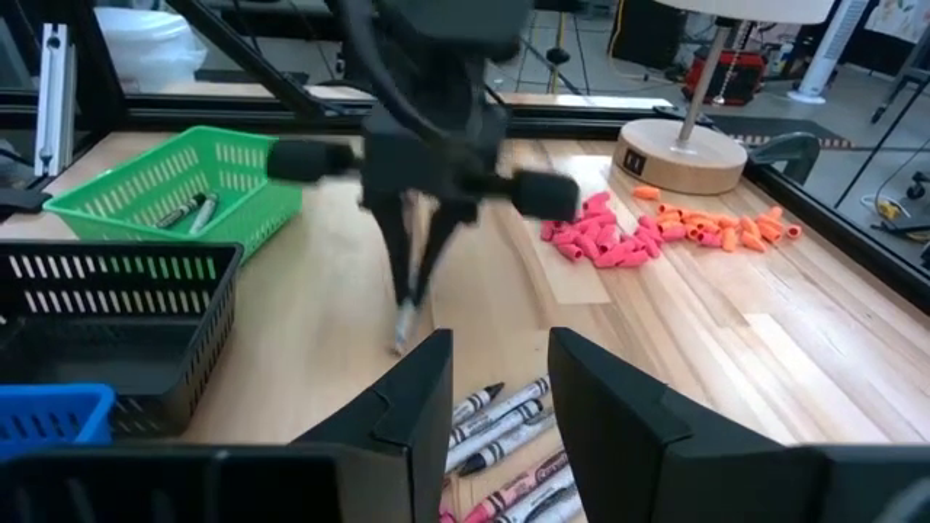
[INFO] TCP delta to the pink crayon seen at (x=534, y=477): Right: 2.5 centimeters, then down: 12.3 centimeters, then forward: 8.3 centimeters.
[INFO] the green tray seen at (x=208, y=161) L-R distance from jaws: Left: 24.1 centimeters.
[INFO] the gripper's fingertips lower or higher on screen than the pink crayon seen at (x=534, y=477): Higher.
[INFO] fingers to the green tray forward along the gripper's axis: 33.6 centimeters.
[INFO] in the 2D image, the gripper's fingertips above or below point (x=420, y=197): Below.
